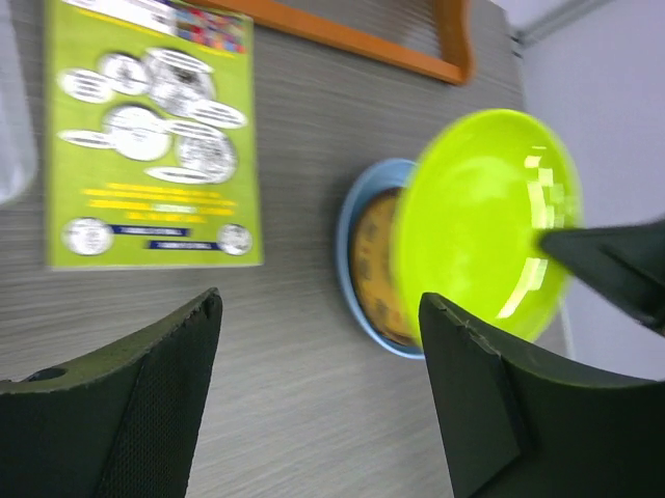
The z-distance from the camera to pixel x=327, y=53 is 41 centimetres.
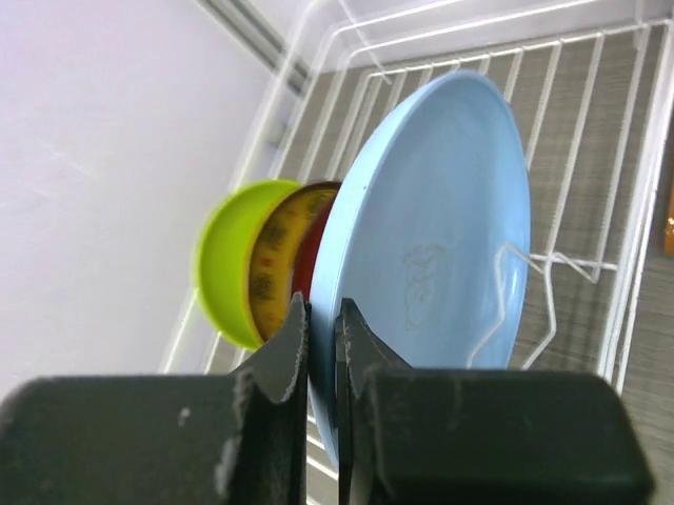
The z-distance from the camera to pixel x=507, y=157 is 20 centimetres.
